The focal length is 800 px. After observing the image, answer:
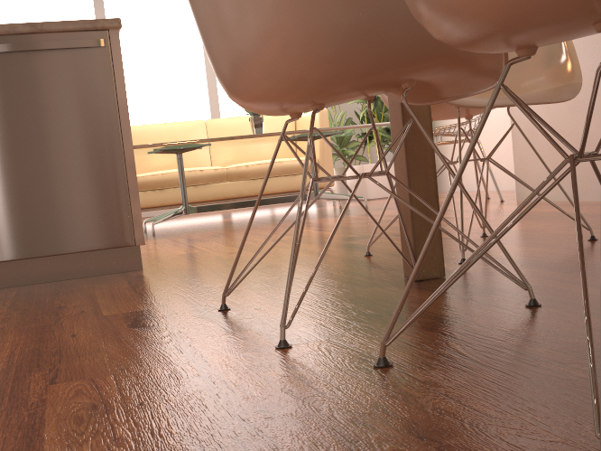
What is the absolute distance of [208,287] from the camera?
2.20m

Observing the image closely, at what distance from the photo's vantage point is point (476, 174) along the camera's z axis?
269 centimetres

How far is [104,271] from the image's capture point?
286cm

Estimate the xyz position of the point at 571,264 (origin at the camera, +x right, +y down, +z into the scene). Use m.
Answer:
(0.66, 0.09, 1.94)

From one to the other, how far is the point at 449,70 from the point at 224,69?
0.42 meters

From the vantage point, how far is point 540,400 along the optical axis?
2.99 ft

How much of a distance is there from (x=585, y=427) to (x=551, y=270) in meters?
1.11

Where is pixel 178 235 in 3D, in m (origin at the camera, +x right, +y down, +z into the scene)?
(-0.73, 0.06, 4.76)

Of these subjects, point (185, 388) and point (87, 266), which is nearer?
point (185, 388)

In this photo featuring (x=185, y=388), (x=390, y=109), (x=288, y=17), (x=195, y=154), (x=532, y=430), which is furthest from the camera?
(x=195, y=154)

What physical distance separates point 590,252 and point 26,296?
5.40 feet

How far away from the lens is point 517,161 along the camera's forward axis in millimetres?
4589

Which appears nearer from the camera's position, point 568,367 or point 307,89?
point 568,367

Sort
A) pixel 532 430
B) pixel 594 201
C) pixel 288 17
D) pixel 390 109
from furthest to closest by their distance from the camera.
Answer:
1. pixel 594 201
2. pixel 390 109
3. pixel 288 17
4. pixel 532 430

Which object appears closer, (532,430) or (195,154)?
(532,430)

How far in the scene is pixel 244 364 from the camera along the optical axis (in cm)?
124

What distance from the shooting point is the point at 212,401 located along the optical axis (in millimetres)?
1042

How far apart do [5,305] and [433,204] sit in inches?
49.6

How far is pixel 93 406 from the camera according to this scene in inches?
42.5

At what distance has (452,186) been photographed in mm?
1065

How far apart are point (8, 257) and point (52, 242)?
157mm

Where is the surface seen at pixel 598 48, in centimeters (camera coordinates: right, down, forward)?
(140, -83, 383)

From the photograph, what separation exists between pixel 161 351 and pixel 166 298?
68cm
